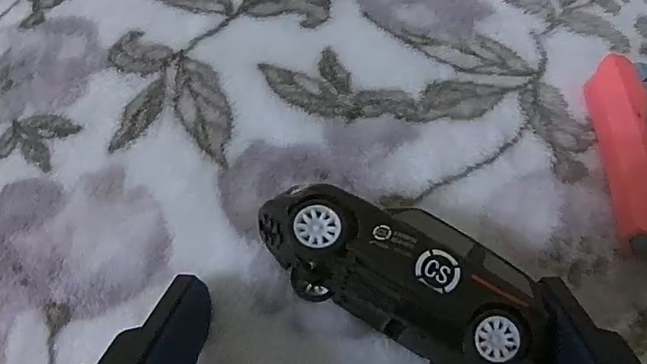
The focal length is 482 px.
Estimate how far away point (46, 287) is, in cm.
11.1
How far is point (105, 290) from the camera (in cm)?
11.4
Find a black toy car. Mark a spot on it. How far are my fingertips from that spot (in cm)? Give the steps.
Where the fingertips would meet: pixel (364, 280), depth ≈ 13.1 cm
Black toy car: pixel (407, 287), depth ≈ 9.6 cm
Forward = object depth - fingertip depth = 9.6 - 13.1 = -3.5 cm
Right of the fingertips ≈ 0.9 cm
Down from the fingertips ≈ -0.8 cm
Straight-line distance = √(forward² + right² + down²) = √((-3.5)² + 0.9² + (-0.8)²) = 3.7 cm
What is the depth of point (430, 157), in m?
0.147
